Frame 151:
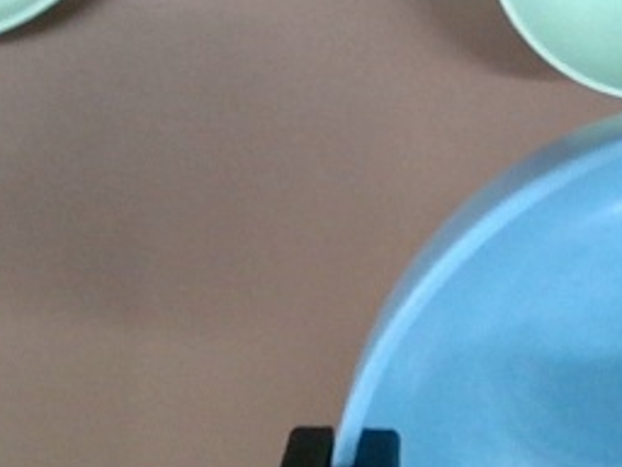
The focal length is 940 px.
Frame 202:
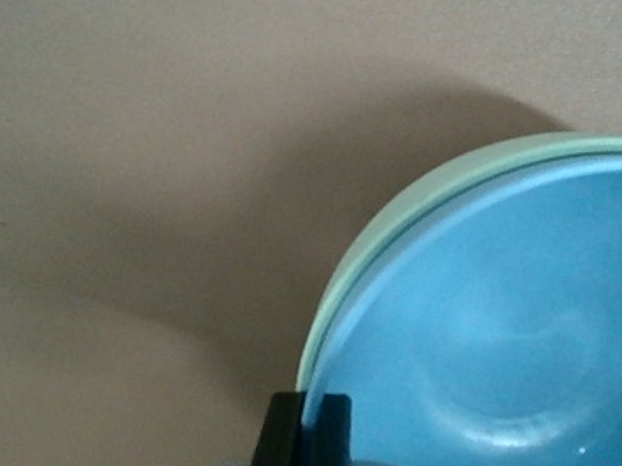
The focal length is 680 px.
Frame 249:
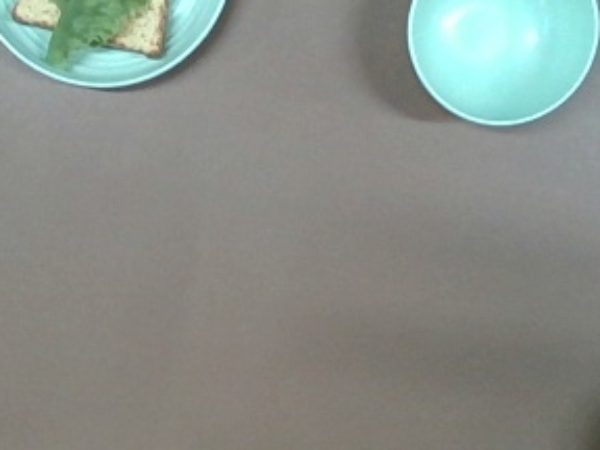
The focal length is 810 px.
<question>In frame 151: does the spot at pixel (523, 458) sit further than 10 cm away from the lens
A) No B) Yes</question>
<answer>B</answer>
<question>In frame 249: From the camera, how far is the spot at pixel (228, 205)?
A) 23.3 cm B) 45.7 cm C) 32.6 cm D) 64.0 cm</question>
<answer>D</answer>
